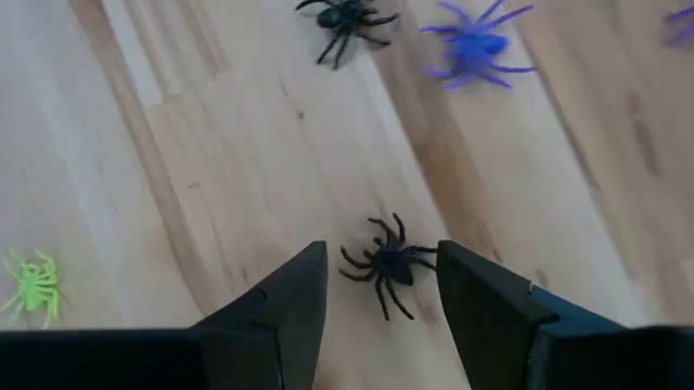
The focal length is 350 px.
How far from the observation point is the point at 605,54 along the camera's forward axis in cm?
10.4

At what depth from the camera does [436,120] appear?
115 mm

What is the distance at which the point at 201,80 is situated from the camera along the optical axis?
131mm

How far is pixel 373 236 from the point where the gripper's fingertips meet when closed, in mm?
13

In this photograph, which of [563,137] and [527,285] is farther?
[563,137]

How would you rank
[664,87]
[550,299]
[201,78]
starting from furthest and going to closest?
[201,78]
[664,87]
[550,299]

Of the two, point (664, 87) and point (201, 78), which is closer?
point (664, 87)

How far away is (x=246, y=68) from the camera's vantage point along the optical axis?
12.8 cm

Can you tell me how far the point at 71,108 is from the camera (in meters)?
0.144

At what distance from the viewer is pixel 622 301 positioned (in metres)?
0.106

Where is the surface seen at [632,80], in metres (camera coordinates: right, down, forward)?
(0.083, -0.034, 0.103)

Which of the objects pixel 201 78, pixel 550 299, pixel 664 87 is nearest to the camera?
pixel 550 299

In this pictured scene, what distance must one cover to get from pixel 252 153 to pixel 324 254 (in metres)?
0.054

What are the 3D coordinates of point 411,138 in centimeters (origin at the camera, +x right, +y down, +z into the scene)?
(1.9, -1.9, 11.7)

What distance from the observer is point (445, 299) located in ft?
0.321

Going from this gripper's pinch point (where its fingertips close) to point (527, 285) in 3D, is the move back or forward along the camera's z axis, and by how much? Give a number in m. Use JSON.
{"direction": "back", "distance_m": 0.034}

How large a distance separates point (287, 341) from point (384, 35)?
0.099 metres

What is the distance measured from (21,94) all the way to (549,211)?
0.212m

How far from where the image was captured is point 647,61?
4.03 inches

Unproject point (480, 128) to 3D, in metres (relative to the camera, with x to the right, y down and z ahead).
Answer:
(0.041, -0.022, 0.112)

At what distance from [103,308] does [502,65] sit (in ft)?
0.580

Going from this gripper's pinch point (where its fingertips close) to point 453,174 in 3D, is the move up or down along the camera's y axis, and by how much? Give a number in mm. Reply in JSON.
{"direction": "up", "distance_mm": 25}

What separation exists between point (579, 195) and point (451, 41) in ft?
0.206

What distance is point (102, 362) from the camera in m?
0.035

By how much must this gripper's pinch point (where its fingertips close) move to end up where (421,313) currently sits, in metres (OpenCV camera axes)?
(0.012, 0.021, 0.009)

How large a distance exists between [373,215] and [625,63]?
89mm

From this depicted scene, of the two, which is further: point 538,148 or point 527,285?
point 538,148
